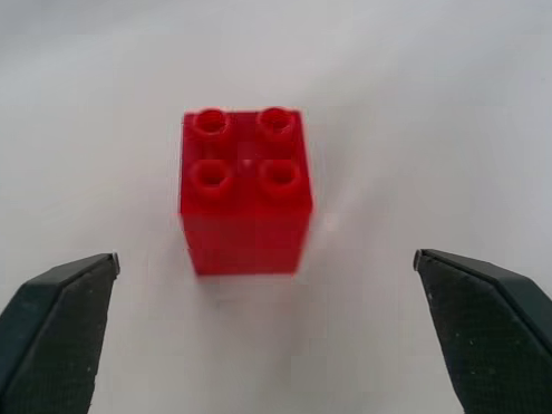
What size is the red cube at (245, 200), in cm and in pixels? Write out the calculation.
True size ≈ 4.9 cm
Opposite edges: (244, 112), (247, 275)
Apparent size = √((247 - 244)² + (275 - 112)²) = 163 px
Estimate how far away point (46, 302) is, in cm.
6.9
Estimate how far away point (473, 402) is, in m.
0.079
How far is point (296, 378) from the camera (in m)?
0.124
